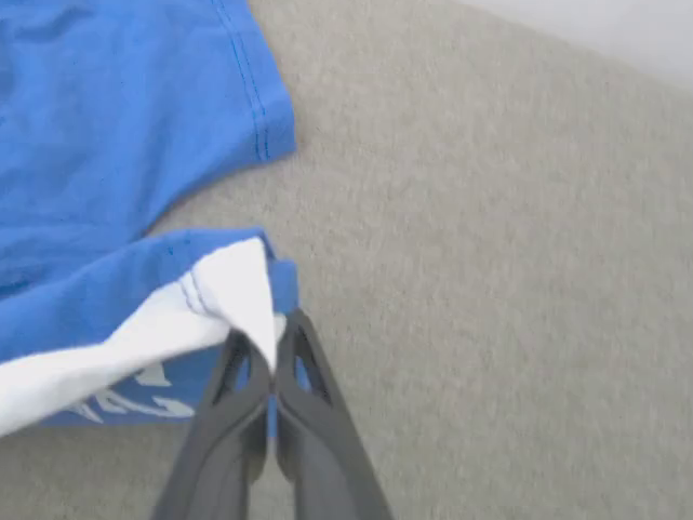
The segment joining the surface at (564,320) and the surface at (62,43) has a length of 28 centimeters.
The z-distance from the camera to the surface at (62,43) is 25 centimeters.
The camera sees the surface at (356,40) at a depth of 31 centimeters.
Looking through the camera, the surface at (380,74) is about 30 centimeters away.
The surface at (564,320) appears at a camera distance of 26 centimeters.
